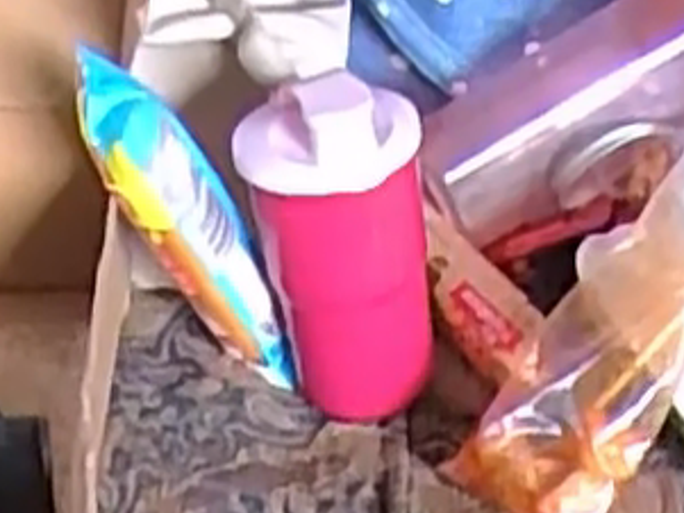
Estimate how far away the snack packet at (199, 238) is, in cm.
62.9
